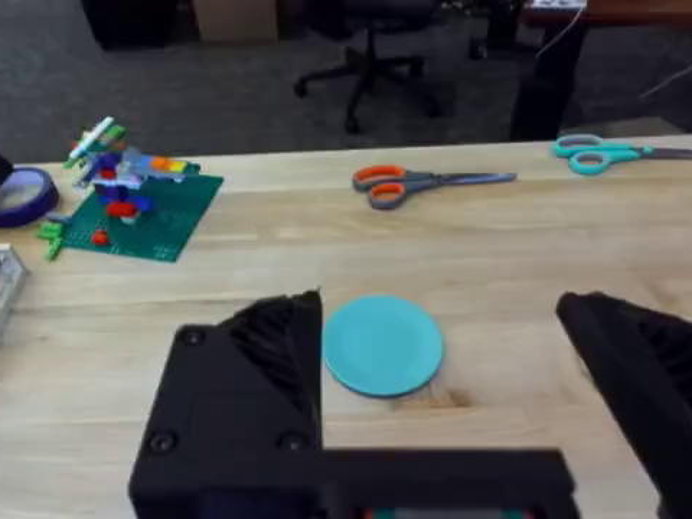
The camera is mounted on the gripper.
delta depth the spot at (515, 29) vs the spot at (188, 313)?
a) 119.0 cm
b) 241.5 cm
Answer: b)
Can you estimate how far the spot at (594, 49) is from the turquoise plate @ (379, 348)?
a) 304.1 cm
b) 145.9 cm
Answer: a)
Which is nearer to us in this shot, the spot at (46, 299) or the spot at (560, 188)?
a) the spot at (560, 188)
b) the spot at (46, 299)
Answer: b)
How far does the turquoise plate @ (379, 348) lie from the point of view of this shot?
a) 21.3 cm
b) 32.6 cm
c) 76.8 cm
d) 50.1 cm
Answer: d)
